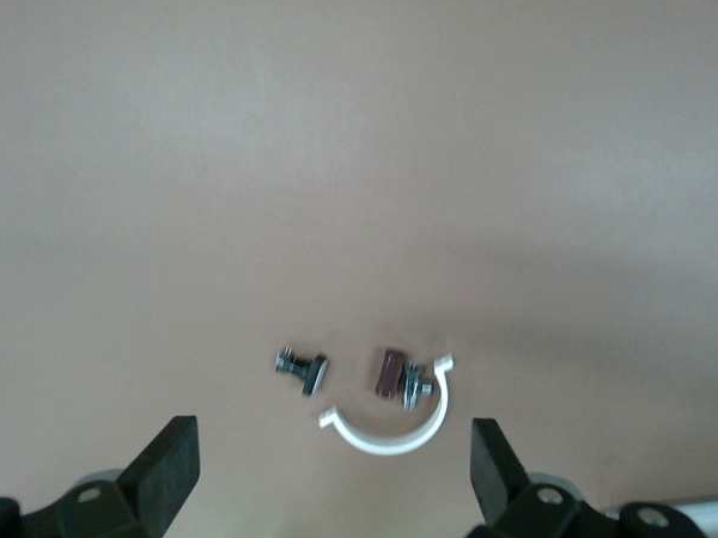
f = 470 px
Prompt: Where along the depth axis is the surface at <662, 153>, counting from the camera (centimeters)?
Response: 55.4 cm

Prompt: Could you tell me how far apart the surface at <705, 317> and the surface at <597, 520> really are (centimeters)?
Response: 62.6 cm

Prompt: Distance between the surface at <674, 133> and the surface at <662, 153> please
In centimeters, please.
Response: 2.6 cm

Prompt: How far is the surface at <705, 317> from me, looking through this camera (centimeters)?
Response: 59.1 cm

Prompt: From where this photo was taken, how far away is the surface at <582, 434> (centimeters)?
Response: 63.2 cm

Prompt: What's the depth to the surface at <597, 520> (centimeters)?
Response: 10.4 cm

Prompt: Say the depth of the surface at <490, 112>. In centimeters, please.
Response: 55.7 cm

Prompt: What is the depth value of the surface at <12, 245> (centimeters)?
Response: 62.6 cm

